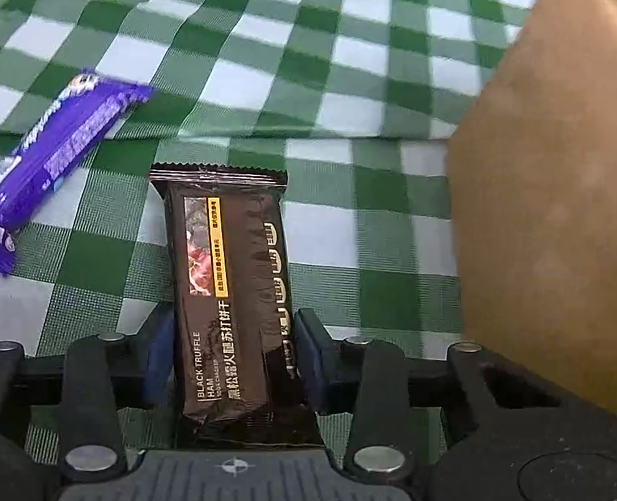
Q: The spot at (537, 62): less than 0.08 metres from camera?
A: No
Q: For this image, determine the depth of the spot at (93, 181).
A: It's roughly 0.201 metres from the lens.
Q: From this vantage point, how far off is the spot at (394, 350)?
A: Roughly 0.098 metres from the viewpoint.
